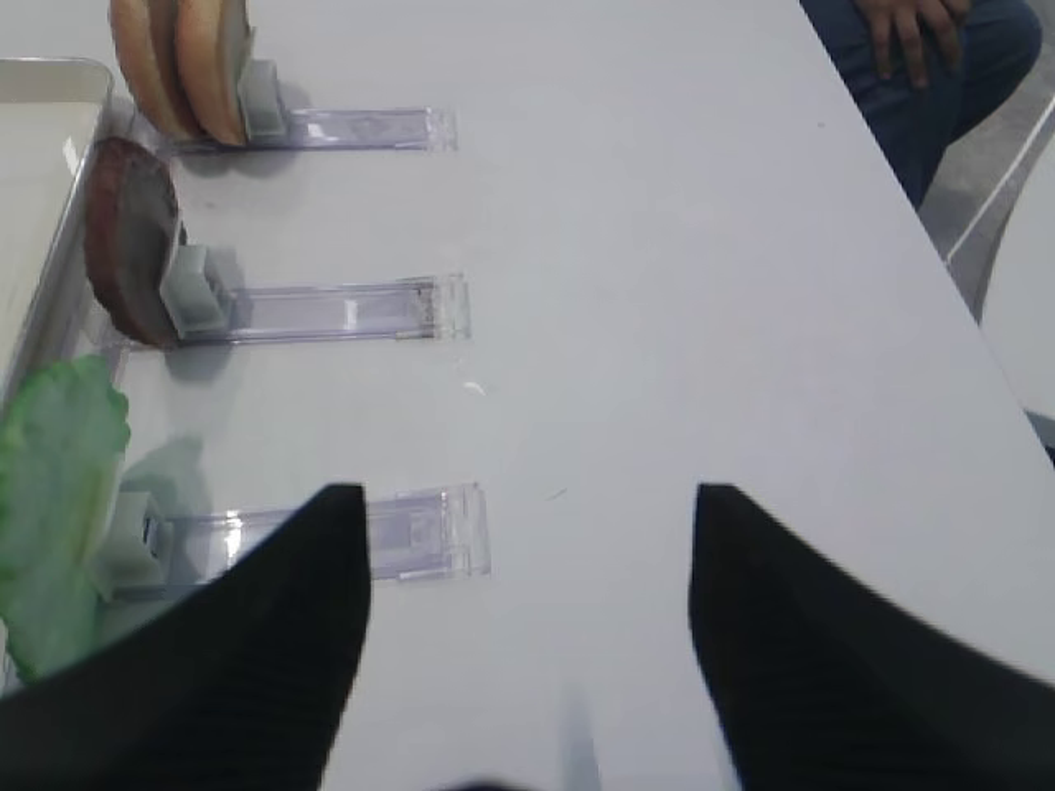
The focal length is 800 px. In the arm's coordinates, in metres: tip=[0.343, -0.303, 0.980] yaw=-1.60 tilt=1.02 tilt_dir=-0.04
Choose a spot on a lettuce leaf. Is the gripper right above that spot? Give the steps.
Lettuce leaf: pixel (58, 495)
Spot straight below the gripper: below the image
Gap right in the image ≈ -0.149 m
Gap up in the image ≈ 0.073 m
Image right, in the arm's axes = (cos(yaw), sin(yaw)) = (cos(-1.60), sin(-1.60)) = (-0.029, -1.000)
Image up, in the arm's axes = (-sin(yaw), cos(yaw)) = (1.000, -0.029)
Move = gap right · image right + gap up · image up = -0.149 · (-0.029, -1.000) + 0.073 · (1.000, -0.029) = (0.077, 0.147) m
Goal = tip + move = (0.343, -0.303) + (0.077, 0.147) = (0.420, -0.156) m
Length of the move = √(0.077² + 0.147²) = 0.166 m
Lined up (within 0.02 m)? 0.166 ≥ 0.02, so no
